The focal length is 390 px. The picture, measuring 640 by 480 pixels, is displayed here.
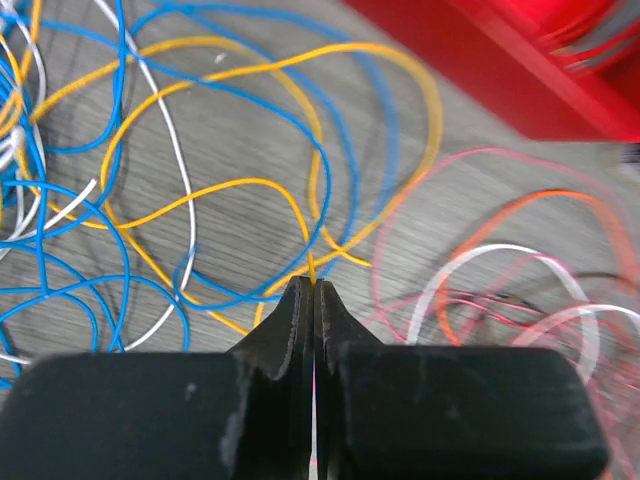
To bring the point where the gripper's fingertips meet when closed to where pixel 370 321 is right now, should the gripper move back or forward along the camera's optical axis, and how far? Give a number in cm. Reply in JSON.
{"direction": "forward", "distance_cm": 4.7}

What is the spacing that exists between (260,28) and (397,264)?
119mm

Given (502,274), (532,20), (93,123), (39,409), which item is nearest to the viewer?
(39,409)

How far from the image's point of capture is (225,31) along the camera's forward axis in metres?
0.152

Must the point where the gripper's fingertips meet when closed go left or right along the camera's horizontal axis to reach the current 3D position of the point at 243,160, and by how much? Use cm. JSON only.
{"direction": "left", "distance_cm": 2.9}

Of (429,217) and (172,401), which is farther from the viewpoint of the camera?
(429,217)

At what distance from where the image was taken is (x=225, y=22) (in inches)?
5.96

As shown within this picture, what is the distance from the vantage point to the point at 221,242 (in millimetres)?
172

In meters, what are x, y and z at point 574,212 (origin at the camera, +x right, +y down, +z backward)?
(0.134, -0.016, -0.205)

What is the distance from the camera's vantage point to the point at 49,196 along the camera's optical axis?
0.154 metres

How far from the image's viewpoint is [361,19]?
0.160m

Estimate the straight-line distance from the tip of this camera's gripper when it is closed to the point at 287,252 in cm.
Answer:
3.4

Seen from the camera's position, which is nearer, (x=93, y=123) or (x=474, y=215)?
(x=93, y=123)

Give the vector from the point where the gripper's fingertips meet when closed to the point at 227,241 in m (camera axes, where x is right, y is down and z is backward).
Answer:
(-0.038, -0.019, -0.023)

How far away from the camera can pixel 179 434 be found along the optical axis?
3.0 centimetres

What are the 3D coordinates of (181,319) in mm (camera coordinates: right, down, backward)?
(-63, 35, -176)

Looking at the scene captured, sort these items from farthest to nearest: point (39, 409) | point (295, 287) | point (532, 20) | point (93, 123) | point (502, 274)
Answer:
point (502, 274)
point (532, 20)
point (93, 123)
point (295, 287)
point (39, 409)

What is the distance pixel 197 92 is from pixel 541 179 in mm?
168

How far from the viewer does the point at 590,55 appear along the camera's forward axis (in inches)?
6.77

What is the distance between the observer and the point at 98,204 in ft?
0.508

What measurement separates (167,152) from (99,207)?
0.117 feet

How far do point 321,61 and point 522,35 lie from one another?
0.076m

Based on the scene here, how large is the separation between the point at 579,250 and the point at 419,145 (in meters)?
0.112

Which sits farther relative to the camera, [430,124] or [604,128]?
[430,124]

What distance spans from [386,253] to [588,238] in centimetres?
11.6

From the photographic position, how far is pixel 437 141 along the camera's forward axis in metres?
0.180

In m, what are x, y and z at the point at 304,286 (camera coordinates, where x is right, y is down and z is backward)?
(-0.005, 0.015, -0.130)
